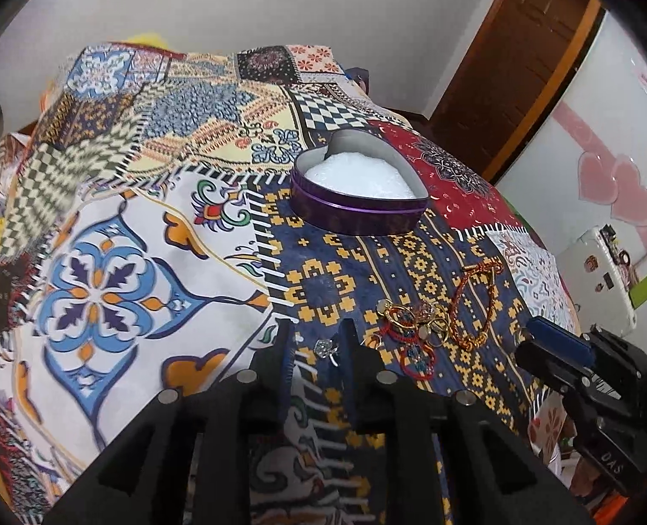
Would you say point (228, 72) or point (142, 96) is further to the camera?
point (228, 72)

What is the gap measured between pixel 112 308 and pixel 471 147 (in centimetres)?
203.8

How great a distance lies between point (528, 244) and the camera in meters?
0.229

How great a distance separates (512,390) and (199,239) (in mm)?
227

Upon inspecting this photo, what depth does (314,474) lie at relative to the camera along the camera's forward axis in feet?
0.252

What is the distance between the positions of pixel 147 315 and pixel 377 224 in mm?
152

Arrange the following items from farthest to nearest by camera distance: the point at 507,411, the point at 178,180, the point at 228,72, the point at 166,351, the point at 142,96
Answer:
the point at 228,72 > the point at 142,96 > the point at 178,180 > the point at 507,411 > the point at 166,351

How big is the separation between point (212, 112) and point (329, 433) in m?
0.278

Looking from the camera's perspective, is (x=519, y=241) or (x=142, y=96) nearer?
(x=519, y=241)

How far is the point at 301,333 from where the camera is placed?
13.4 centimetres

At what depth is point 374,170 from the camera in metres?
0.201

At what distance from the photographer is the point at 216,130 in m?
0.201

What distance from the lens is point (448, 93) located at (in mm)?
1551

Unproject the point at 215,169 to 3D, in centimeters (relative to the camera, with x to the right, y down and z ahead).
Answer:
(-8.3, -7.2, 18.1)

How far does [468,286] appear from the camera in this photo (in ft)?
0.570

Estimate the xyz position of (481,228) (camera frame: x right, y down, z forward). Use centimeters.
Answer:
(14.8, -3.2, 21.2)

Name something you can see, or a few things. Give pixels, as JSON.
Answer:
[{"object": "small crystal ring", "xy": [326, 349]}]

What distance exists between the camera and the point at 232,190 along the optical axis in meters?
0.182
